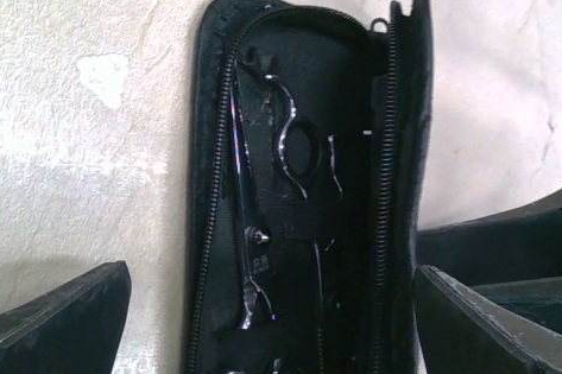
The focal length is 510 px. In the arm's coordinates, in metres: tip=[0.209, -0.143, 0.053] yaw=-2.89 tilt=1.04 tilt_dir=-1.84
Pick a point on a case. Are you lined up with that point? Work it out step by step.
Case: pixel (308, 57)
Going straight down, the gripper lands at: (188, 259)
Gap right in the image ≈ 0.052 m
Gap up in the image ≈ 0.082 m
Image right, in the arm's axes = (cos(yaw), sin(yaw)) = (cos(-2.89), sin(-2.89)) = (-0.969, -0.249)
Image up, in the arm's axes = (-sin(yaw), cos(yaw)) = (0.249, -0.969)
Move = gap right × image right + gap up × image up = 0.052 × (-0.969, -0.249) + 0.082 × (0.249, -0.969) = (-0.030, -0.092) m
Goal = tip + move = (0.209, -0.143) + (-0.030, -0.092) = (0.179, -0.235) m
Distance to move = √((-0.030)² + (-0.092)²) = 0.097 m
Lined up (within 0.02 m)? 0.097 ≥ 0.02, so no
